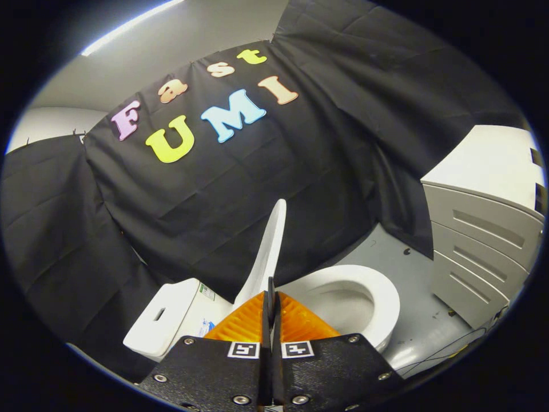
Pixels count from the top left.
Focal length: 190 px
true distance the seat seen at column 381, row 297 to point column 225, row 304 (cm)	43.1
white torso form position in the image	Not in view.
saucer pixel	Not in view.
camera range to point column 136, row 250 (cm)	93.5
